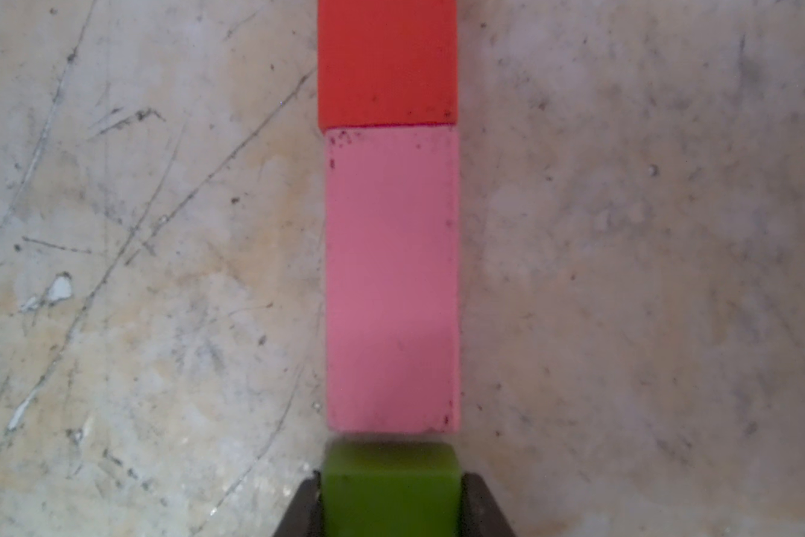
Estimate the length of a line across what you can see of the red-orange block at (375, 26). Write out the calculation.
Physical span ≈ 2.9 cm
Edges: (317, 27), (456, 26)
Span in pixels = √((456 − 317)² + (27 − 26)²) = 139 px
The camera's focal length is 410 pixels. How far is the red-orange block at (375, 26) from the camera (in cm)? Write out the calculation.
Depth = focal length × physical span ÷ span in pixels = 410 × 2.9 ÷ 139 = 8.6 cm
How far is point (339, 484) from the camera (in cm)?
8.7
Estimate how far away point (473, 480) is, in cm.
9.1
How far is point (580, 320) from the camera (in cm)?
9.7
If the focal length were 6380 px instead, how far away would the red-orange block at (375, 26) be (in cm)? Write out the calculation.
Depth = focal length × physical span ÷ span in pixels = 6380 × 2.9 ÷ 139 = 133.1 cm
